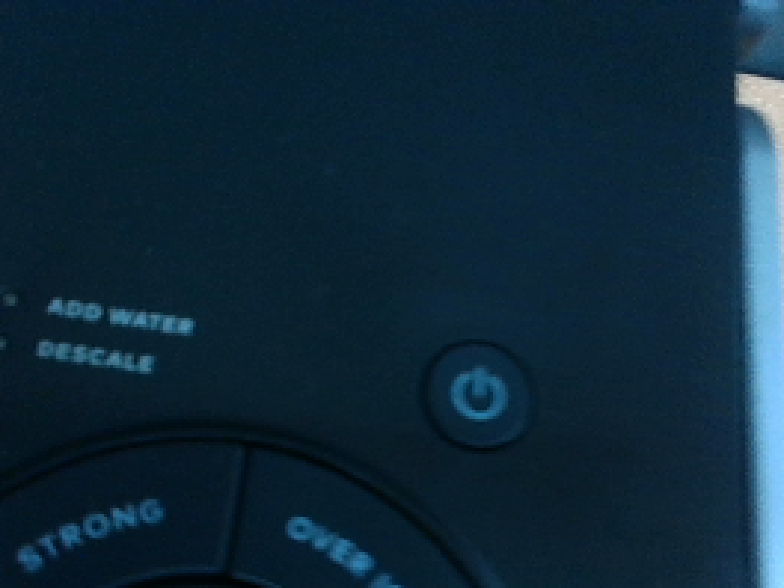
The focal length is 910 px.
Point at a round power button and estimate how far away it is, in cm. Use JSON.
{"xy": [476, 390], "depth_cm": 9.9}
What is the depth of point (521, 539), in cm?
9.4
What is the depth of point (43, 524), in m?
0.088
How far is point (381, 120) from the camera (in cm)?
10.8
